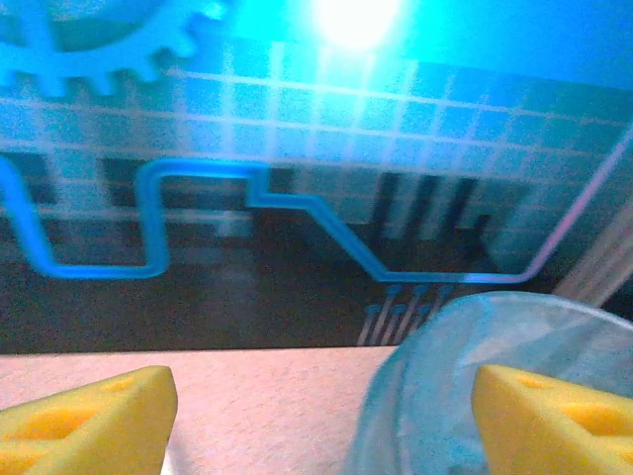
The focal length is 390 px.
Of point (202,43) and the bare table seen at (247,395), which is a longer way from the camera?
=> the bare table seen at (247,395)
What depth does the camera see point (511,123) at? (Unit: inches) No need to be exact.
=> 14 inches
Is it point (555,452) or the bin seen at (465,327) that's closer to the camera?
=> point (555,452)
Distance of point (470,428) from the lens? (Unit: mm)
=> 328 millimetres
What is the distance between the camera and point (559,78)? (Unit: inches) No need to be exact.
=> 13 inches
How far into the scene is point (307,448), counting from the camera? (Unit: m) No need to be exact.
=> 0.46 metres
